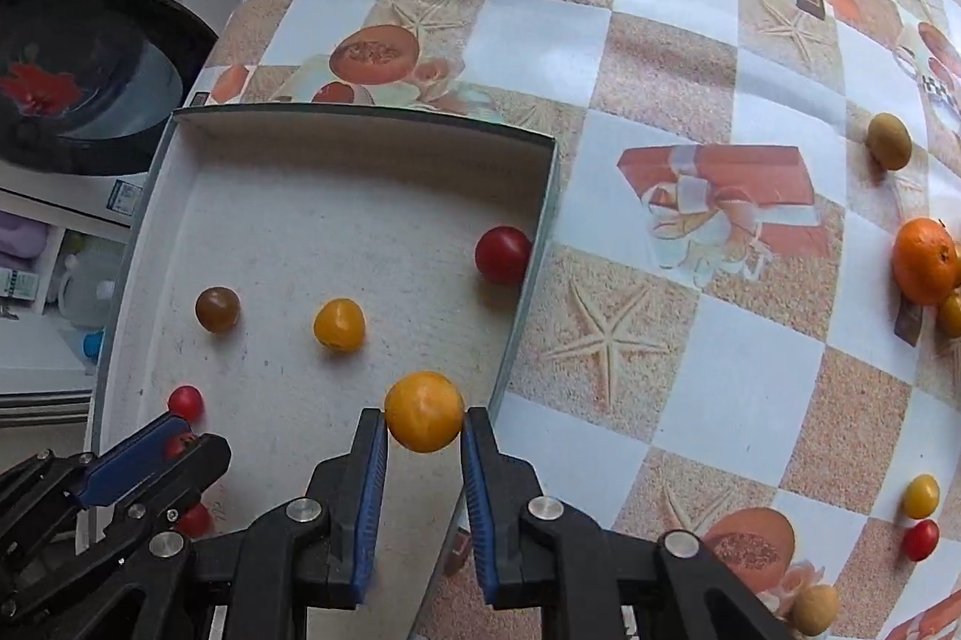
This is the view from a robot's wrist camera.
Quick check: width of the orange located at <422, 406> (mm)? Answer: about 21 mm
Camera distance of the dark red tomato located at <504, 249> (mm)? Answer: about 162 mm
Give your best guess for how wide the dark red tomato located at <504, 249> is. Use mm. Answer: about 20 mm
